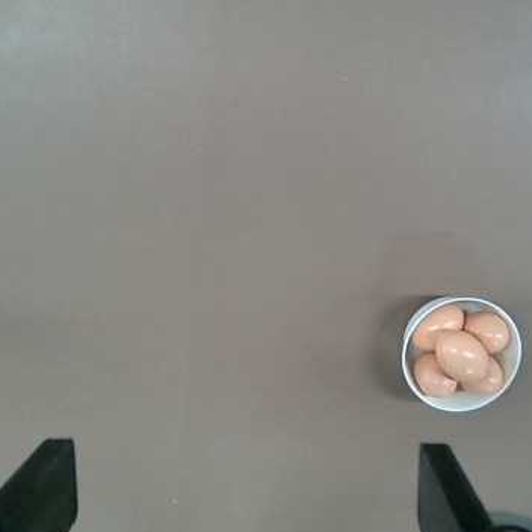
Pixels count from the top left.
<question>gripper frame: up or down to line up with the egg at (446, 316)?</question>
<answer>down</answer>
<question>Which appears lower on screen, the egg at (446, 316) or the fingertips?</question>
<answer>the fingertips</answer>
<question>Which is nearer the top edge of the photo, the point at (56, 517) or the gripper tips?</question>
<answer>the gripper tips</answer>
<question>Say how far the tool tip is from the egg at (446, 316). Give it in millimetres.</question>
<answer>446</answer>
